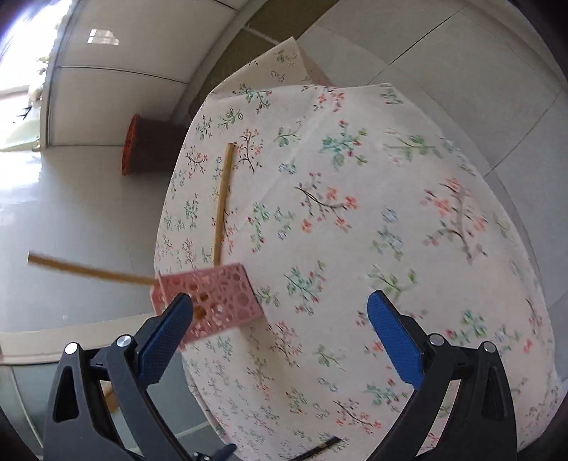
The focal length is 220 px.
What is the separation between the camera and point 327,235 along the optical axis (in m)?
0.17

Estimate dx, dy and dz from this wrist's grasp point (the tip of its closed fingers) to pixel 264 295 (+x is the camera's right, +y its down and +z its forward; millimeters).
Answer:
(-18, 30, 100)

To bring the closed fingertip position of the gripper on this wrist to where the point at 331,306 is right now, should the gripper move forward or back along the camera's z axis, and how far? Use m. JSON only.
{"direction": "forward", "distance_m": 0.045}

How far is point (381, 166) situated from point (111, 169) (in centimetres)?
104.0

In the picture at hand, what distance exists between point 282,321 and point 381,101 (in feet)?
0.74

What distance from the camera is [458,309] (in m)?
0.10

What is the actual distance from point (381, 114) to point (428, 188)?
0.220 feet

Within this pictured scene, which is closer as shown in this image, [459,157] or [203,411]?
[459,157]

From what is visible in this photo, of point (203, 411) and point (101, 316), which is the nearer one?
point (203, 411)

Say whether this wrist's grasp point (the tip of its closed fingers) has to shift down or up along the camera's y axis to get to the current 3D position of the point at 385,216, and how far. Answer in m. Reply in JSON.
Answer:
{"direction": "up", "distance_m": 0.049}

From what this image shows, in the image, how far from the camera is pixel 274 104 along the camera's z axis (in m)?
0.20

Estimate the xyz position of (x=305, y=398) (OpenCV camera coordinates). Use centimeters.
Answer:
(2.9, 18.8, 19.9)

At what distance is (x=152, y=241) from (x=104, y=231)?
0.658 ft

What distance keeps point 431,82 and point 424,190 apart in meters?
0.37

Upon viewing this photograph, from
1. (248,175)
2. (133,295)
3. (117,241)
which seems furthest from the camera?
(117,241)

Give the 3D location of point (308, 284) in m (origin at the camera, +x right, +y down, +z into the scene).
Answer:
(0.025, 0.044, 0.190)

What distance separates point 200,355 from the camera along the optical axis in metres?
0.38

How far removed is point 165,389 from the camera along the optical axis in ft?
1.32

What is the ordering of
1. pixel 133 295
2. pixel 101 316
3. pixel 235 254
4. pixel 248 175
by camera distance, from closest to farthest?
1. pixel 248 175
2. pixel 235 254
3. pixel 101 316
4. pixel 133 295

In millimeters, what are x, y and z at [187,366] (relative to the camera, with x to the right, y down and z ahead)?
(-232, 331, 443)

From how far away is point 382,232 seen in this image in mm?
142

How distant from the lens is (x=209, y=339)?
0.33m

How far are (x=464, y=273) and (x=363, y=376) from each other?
12.1 centimetres

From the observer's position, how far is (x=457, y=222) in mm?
105

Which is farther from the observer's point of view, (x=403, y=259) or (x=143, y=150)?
(x=143, y=150)

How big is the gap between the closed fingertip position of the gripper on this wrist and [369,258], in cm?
7.0

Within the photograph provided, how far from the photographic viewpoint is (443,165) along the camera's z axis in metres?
0.11
